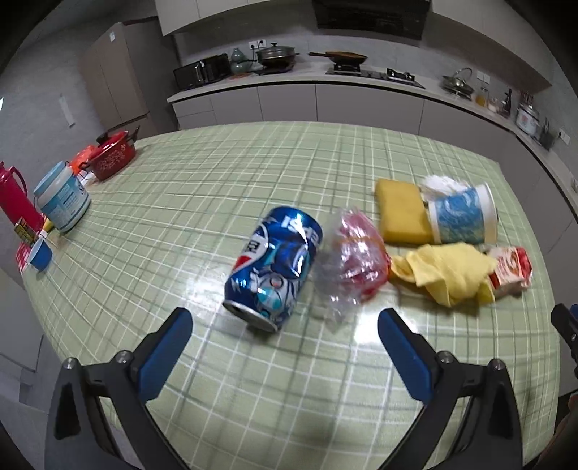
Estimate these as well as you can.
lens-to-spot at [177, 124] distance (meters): 1.788
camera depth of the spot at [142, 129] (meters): 1.558
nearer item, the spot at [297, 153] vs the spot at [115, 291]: spot at [115, 291]
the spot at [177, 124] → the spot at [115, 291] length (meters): 2.174
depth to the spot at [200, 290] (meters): 0.234
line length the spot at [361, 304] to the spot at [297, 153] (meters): 0.293
